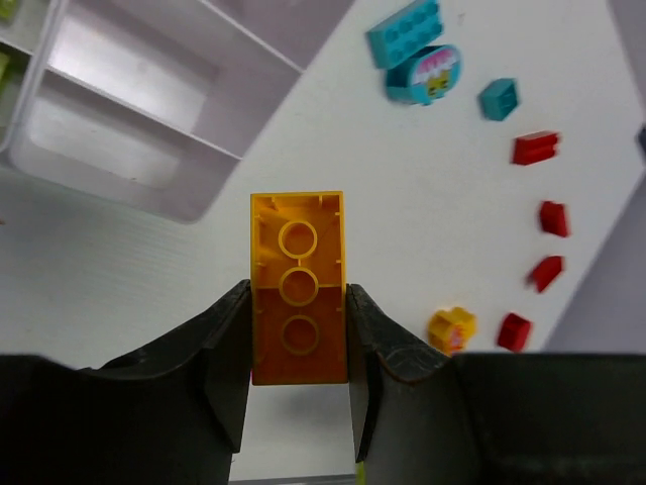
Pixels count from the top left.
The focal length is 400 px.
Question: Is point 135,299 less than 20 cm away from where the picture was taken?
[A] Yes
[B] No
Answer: B

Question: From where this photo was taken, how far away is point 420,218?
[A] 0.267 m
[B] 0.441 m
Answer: B

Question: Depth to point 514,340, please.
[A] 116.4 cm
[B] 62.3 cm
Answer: B

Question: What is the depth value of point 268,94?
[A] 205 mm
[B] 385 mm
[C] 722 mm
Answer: A

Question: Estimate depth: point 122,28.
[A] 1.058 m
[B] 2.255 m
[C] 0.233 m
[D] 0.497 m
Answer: C

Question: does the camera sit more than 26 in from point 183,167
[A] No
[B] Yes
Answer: A

